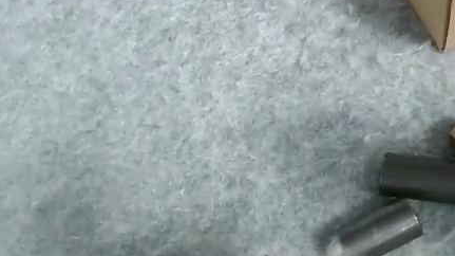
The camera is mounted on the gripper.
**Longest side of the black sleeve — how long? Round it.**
3 cm

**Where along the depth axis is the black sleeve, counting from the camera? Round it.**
18 cm

